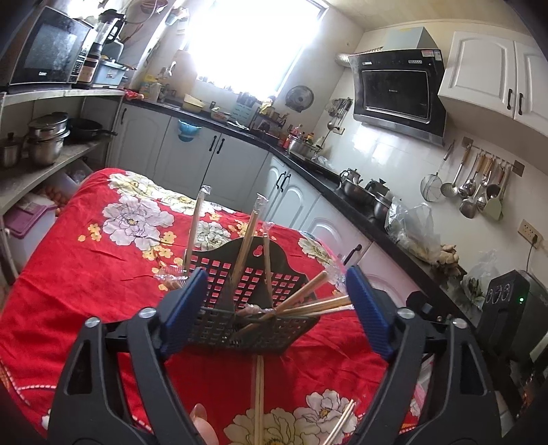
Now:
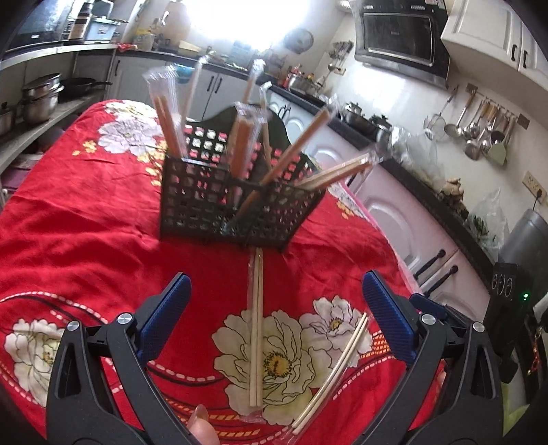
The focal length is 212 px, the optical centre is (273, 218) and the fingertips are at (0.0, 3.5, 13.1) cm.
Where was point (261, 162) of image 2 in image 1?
[262, 284]
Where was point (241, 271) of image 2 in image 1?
[245, 377]
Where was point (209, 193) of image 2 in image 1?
[217, 324]
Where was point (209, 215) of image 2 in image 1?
[216, 336]
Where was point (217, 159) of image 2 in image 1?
[222, 281]
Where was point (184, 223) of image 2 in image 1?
[194, 339]
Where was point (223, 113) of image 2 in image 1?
[228, 244]
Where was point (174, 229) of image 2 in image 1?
[184, 343]
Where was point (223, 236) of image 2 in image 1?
[229, 348]
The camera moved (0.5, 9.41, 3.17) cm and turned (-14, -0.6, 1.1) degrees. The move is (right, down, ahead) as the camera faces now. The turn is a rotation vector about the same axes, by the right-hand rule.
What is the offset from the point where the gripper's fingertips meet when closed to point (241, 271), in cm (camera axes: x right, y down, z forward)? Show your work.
Match in image 1: (245, 377)
Lens distortion: too large to triangulate
Depth ≈ 23.7 cm
Right of the camera ≈ -3.7 cm
Down from the camera ≈ 6.1 cm
Offset = (right, down, depth) - fingertips = (-3.7, 6.1, 23.7) - (0.0, 3.5, 13.1) = (-3.7, 2.6, 10.6) cm
Is that point where the fingertips would close? no
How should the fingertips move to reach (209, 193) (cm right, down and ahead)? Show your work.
Match in image 1: (217, 324)
Lens distortion: too large to triangulate
Depth ≈ 20.7 cm
Right of the camera ≈ -6.5 cm
Down from the camera ≈ -2.5 cm
Offset = (right, down, depth) - fingertips = (-6.5, -2.5, 20.7) - (0.0, 3.5, 13.1) = (-6.5, -6.0, 7.6) cm
Is that point where the fingertips would close? no
